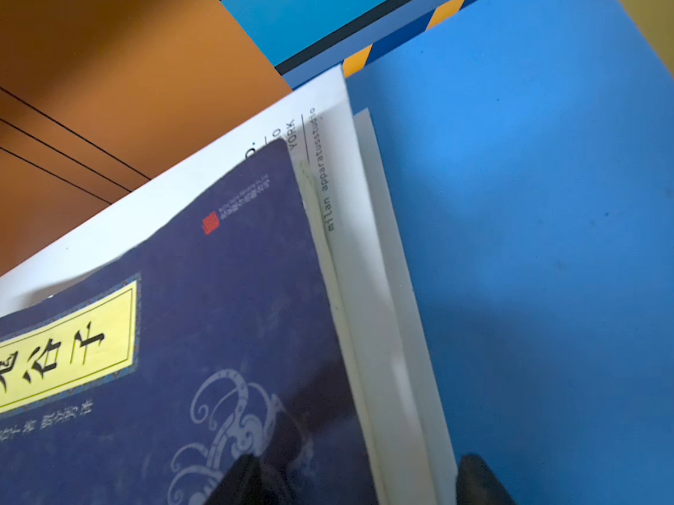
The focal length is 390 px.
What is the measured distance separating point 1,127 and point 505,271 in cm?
46.1

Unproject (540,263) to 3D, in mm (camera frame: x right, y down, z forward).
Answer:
(62, 3, 116)

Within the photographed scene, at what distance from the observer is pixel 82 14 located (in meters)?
0.298

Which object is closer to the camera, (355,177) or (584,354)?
(584,354)

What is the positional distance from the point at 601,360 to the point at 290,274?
8.8cm

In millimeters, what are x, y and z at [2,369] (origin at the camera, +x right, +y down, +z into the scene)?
(-142, 47, 176)

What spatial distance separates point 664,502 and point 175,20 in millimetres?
366

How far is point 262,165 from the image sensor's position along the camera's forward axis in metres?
0.142

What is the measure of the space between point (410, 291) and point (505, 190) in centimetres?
4.5

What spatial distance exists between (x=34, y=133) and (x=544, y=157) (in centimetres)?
44.8

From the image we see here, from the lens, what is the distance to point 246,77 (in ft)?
1.151

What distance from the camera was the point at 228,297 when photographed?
0.130 m

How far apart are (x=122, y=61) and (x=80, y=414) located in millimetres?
286

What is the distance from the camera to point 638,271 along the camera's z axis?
10.2cm

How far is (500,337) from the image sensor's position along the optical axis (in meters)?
0.115

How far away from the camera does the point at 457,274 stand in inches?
5.05

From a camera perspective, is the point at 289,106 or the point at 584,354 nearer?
the point at 584,354

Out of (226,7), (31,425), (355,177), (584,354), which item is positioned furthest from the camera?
(226,7)

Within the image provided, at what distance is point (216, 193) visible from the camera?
0.151 meters

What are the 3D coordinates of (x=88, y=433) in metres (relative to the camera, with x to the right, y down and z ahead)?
(-0.084, 0.058, 0.140)

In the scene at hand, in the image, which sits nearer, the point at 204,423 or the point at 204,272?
the point at 204,423

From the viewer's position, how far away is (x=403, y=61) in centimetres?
17.2

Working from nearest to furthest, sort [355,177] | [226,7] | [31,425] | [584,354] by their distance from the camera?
[584,354] < [355,177] < [31,425] < [226,7]
